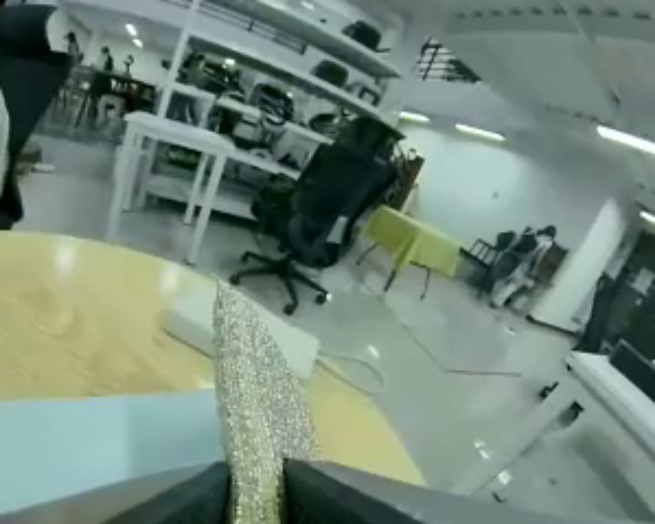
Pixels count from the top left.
The camera sees pixel (314, 222) at a depth of 5.8 feet.
Comparing how far pixel (515, 141) and pixel (419, 7) are from the camera, the farther is pixel (515, 141).
Of the two, pixel (557, 220) and pixel (401, 266), the farther is pixel (557, 220).
The camera is separated from pixel (469, 262) by 20.1 feet.
Seen from the camera, pixel (16, 141) lies at a depth of 2.4 feet.
